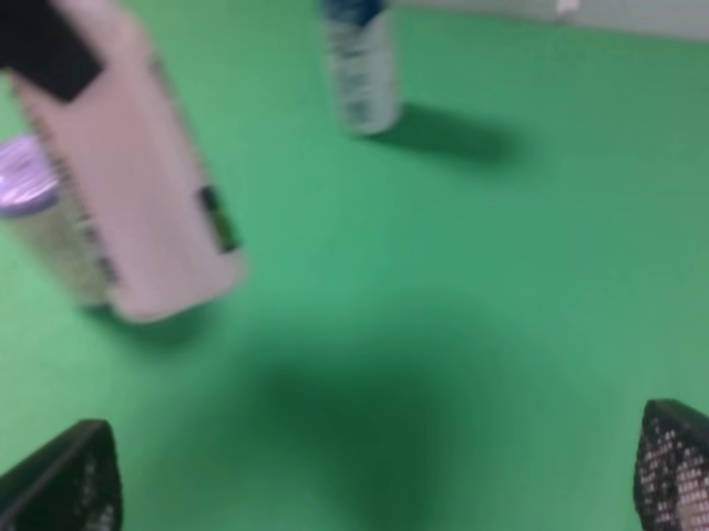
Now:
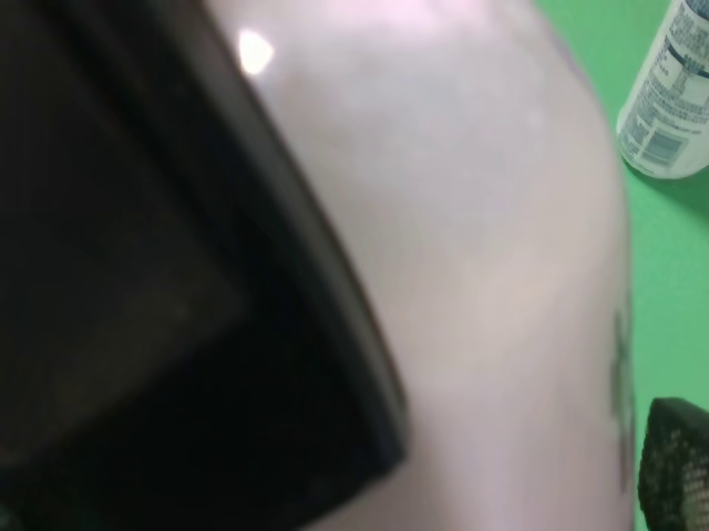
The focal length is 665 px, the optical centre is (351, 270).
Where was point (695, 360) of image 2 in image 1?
[422, 221]
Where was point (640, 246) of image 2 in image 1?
[377, 173]
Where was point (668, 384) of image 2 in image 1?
[410, 238]
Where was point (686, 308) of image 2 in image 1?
[411, 197]
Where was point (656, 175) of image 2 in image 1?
[370, 131]
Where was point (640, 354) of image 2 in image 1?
[390, 228]
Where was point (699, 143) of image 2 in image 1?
[382, 100]
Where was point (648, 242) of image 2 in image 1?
[382, 170]
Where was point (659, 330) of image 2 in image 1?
[398, 213]
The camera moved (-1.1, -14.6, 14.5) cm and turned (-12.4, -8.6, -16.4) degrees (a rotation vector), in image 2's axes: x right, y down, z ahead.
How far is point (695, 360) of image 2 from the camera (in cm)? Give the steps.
Same point in image 1: (422, 221)
Lens distortion: small
Corrected for the turn = (422, 221) rotated by (12.4, 8.6, 16.4) degrees = (562, 109)
Disparity in y = 109 - 360 = -251 px
Pixels from centre = 109 - 270 = -161 px
Depth = (focal length · move down - pixels from centre · move ahead) / disparity = (665 · (-14.6) - (-161) · 14.5) / (-251) = (-9709 - (-2334.5)) / (-251) = -7374.5 / (-251) = 29.4 cm
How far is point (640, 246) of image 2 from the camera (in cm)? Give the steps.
Same point in image 1: (377, 173)
Lens distortion: small
Corrected for the turn = (377, 173) rotated by (12.4, 8.6, 16.4) degrees = (532, 44)
Disparity in y = 44 - 246 = -202 px
Pixels from centre = 44 - 270 = -226 px
Depth = (focal length · move down - pixels from centre · move ahead) / disparity = (665 · (-14.6) - (-226) · 14.5) / (-202) = (-9709 - (-3277)) / (-202) = -6432 / (-202) = 31.8 cm
